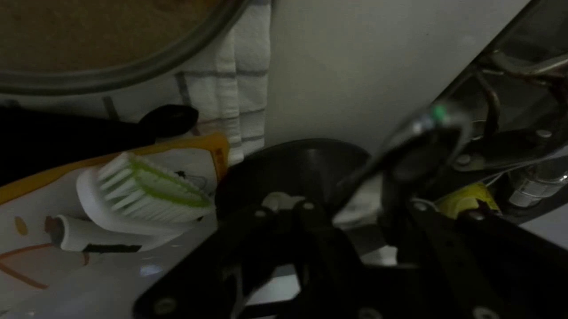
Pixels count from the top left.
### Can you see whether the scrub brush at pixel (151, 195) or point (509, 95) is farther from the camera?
point (509, 95)

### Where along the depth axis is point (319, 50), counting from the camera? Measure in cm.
21.2 cm

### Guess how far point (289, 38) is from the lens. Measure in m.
0.200 m

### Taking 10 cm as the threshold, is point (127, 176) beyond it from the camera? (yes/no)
yes

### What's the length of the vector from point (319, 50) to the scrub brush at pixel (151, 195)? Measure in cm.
13.6 cm

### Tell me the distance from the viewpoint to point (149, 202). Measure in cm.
17.6 cm

